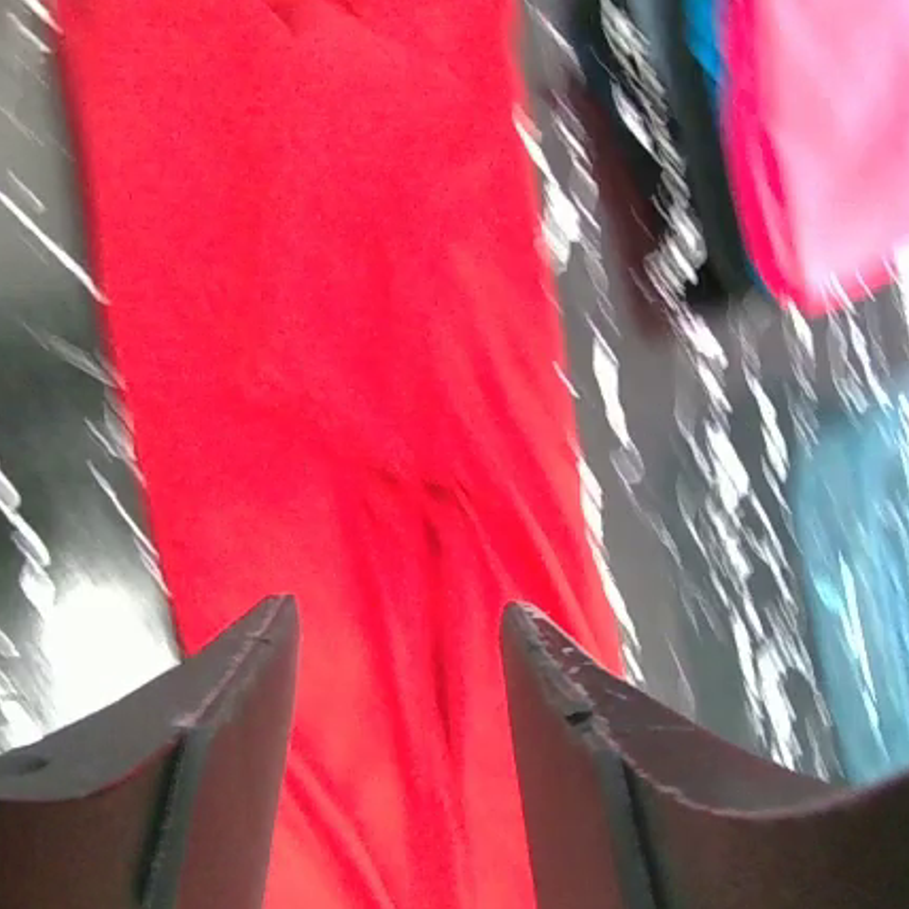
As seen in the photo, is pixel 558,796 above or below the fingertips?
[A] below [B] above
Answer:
A
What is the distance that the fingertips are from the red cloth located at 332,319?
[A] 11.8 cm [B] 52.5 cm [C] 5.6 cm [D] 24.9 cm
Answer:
D
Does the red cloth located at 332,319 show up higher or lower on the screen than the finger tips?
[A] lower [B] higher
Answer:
B
